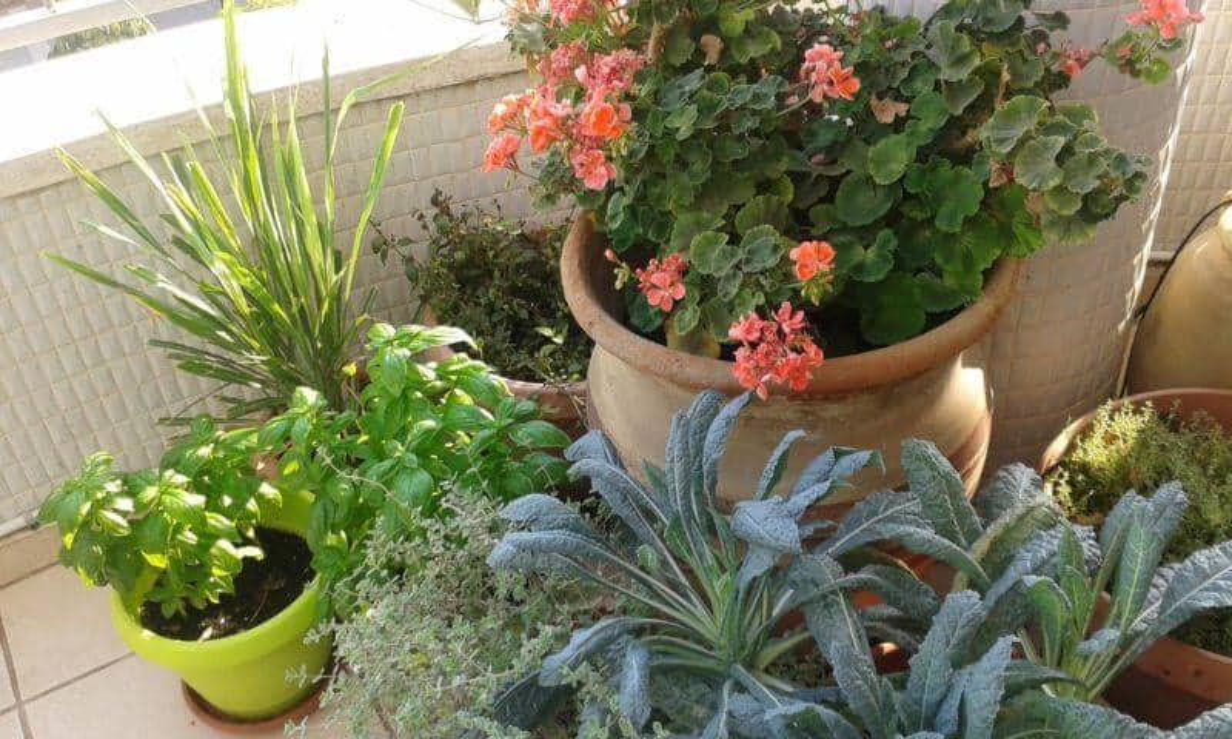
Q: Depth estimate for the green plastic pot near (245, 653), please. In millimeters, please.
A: ~1586 mm.
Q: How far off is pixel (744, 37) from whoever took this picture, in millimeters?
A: ~1377 mm.
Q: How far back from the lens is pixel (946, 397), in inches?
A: ~56.2 in.
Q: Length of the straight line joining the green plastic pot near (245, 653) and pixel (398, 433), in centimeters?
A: ~29.2 cm.
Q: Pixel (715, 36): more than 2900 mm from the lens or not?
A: No.
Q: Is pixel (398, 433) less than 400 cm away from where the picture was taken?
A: Yes.
